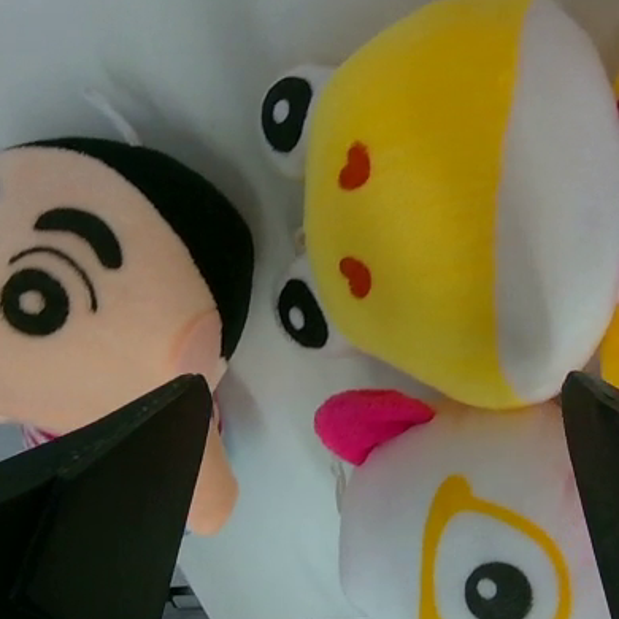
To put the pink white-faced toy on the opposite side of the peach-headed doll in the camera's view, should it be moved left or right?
Left.

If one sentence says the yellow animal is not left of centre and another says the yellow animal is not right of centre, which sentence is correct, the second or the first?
The first.

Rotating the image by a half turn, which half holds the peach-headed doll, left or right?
Right.

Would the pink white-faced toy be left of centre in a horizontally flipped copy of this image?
Yes.

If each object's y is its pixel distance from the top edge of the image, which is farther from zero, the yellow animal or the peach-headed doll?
The peach-headed doll.

